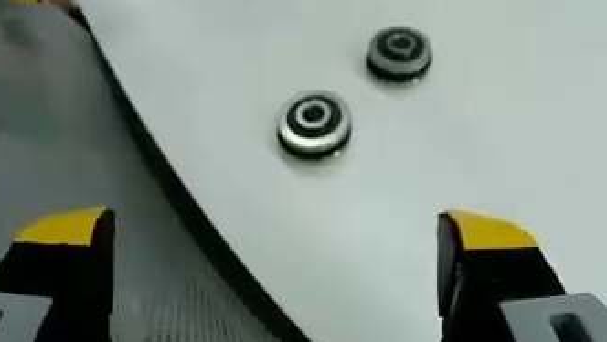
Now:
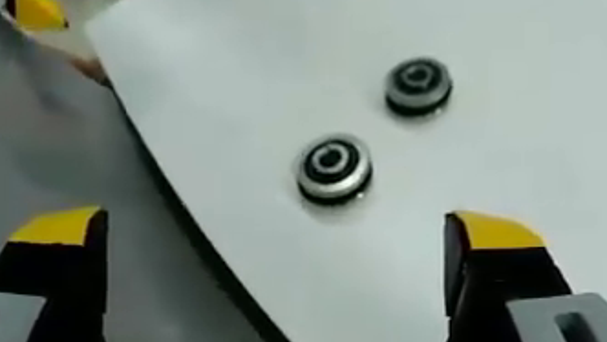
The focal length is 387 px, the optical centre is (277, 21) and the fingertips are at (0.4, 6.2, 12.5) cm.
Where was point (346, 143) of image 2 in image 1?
[328, 101]
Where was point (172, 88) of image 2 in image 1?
[146, 28]
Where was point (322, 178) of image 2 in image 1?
[304, 132]
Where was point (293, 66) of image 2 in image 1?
[276, 20]
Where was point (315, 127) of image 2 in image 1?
[297, 81]
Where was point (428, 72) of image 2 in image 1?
[411, 41]
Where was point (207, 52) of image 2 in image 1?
out of view
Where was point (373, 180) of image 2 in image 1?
[351, 139]
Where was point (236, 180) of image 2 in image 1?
[215, 128]
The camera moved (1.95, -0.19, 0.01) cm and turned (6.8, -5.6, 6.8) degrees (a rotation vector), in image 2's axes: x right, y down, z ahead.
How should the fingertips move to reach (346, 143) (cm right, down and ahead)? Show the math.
Match in image 1: (328, 101)
Lens distortion: small
With the camera's turn undone = (328, 101) rotated by (-6.8, 5.6, -6.8) degrees = (382, 143)
Parallax in x = 382 - 346 = 36 px
Pixels from centre = 382 - 277 = 105 px
Depth = (focal length · move right - pixels from centre · move ahead) / parallax = (387 · 1.95 - 105 · 0.01) / 36 = (754.65 - 1.05) / 36 = 753.6 / 36 = 20.9 cm
Right of the camera ≈ 3.9 cm
Down from the camera ≈ 6.9 cm
From the fingertips = (right, down, depth) - fingertips = (3.9, 6.9, 20.9) - (0.4, 6.2, 12.5) = (3.5, 0.7, 8.4) cm
Would the fingertips close on that exact spot? no
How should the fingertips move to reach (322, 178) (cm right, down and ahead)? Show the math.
Match in image 1: (304, 132)
Lens distortion: small
With the camera's turn undone = (304, 132) rotated by (-6.8, 5.6, -6.8) degrees = (361, 179)
Parallax in x = 361 - 322 = 39 px
Pixels from centre = 361 - 277 = 84 px
Depth = (focal length · move right - pixels from centre · move ahead) / parallax = (387 · 1.95 - 84 · 0.01) / 39 = (754.65 - 0.84) / 39 = 753.81 / 39 = 19.3 cm
Right of the camera ≈ 2.4 cm
Down from the camera ≈ 8.4 cm
From the fingertips = (right, down, depth) - fingertips = (2.4, 8.4, 19.3) - (0.4, 6.2, 12.5) = (2.0, 2.2, 6.8) cm
Would the fingertips close on that exact spot? no
